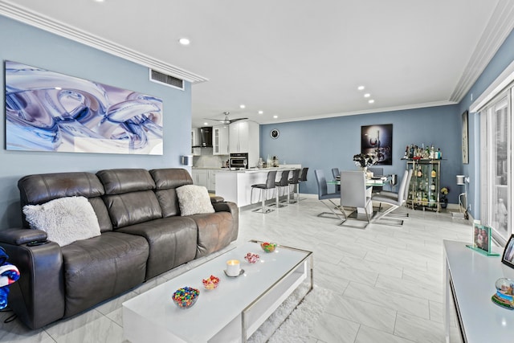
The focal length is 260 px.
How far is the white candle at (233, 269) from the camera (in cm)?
185.6
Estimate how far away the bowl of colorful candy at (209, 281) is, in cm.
167.6
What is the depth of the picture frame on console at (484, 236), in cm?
169.9
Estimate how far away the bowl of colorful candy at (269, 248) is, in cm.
235.7
